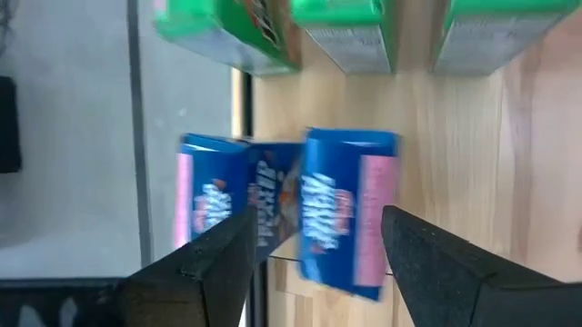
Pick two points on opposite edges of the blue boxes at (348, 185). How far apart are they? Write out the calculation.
Physical size ≈ 6.9 cm
Opposite edges: (338, 288), (354, 129)
Apparent size = √((354 - 338)² + (288 - 129)²) = 160 px
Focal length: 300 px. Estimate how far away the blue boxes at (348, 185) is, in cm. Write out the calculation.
Depth = focal length · physical size / apparent size = 300 · 6.9 / 160 = 12.9 cm
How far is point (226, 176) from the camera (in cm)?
14.6
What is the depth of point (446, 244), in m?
0.073
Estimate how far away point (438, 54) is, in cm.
16.9
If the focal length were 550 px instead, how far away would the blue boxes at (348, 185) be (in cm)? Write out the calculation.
Depth = focal length · physical size / apparent size = 550 · 6.9 / 160 = 23.7 cm
